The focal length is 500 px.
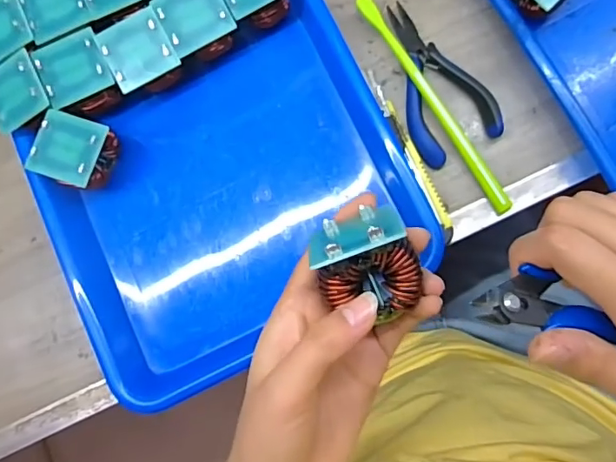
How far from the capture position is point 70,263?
380 mm

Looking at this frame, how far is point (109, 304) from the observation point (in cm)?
38.5

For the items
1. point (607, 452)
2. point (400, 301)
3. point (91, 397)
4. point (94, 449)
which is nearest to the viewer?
point (400, 301)

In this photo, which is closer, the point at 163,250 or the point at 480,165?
the point at 480,165

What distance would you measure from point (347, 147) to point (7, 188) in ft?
0.896

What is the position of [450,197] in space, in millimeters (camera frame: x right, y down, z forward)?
(105, -25, 360)

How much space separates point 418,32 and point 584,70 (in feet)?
0.406

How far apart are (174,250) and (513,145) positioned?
0.264 meters

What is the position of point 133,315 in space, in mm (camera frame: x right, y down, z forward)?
(-128, 61, 390)

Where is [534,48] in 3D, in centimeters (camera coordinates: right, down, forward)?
(15.6, -12.6, 32.7)

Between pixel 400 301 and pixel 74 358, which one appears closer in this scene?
pixel 400 301

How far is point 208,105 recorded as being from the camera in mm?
392

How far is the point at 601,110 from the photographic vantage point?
0.342 m

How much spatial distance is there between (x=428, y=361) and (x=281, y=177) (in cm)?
19.3

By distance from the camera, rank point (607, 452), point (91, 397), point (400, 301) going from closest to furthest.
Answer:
point (400, 301)
point (607, 452)
point (91, 397)

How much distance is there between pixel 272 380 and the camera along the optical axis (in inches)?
8.42

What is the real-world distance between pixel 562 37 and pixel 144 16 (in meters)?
0.302

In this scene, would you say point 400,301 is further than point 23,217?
No

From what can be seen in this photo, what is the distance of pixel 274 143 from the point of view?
38.1 cm

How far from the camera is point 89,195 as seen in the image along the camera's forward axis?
0.394 meters

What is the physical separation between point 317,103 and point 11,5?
9.04 inches

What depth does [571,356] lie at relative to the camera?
17.6cm

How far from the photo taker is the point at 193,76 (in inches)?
15.58
